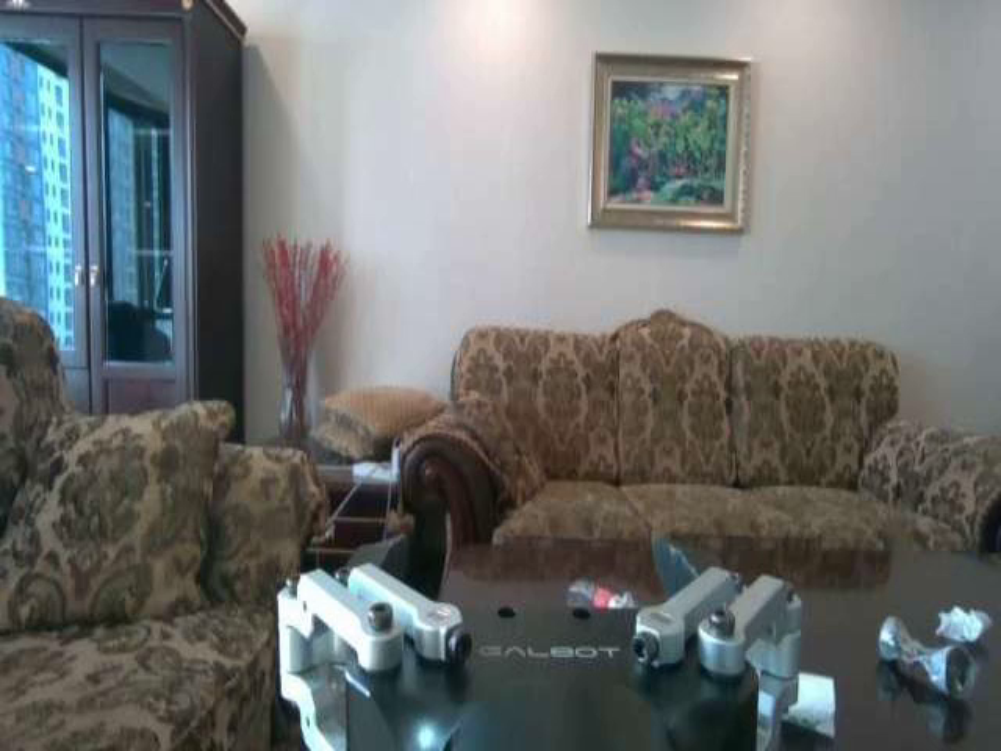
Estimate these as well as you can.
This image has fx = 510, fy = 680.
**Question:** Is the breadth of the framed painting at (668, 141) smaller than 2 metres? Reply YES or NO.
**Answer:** YES

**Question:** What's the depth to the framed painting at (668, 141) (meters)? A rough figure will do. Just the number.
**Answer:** 2.6

